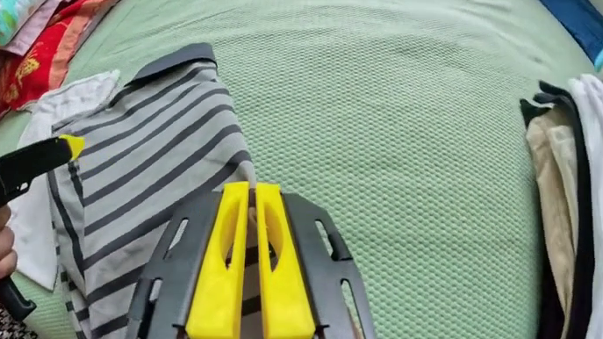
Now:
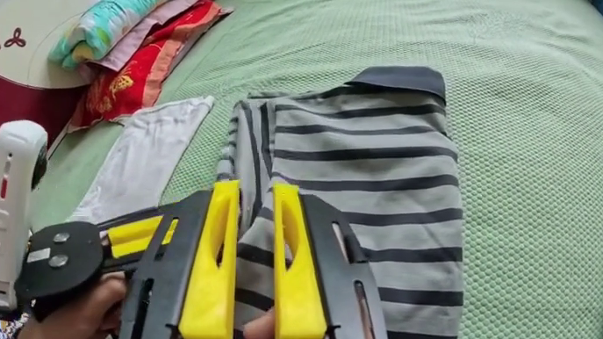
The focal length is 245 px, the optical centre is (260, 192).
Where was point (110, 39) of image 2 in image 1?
[15, 22]
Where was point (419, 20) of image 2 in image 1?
out of view
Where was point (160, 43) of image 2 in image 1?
[66, 20]
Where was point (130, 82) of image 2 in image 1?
[36, 65]
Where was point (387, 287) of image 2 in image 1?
hidden
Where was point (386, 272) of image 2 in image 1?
hidden
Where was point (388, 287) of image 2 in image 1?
hidden
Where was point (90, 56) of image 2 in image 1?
out of view
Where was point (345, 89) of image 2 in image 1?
moved
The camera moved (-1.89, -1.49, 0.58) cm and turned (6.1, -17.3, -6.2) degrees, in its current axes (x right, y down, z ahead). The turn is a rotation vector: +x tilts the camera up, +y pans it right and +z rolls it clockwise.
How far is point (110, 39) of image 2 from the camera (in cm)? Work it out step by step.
Same point in image 1: (15, 22)
Lens distortion: too large to triangulate
Estimated depth ~ 53.6 cm
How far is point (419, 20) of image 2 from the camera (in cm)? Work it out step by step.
Same point in image 1: out of view, so can't triangulate
Estimated depth ~ 37.4 cm
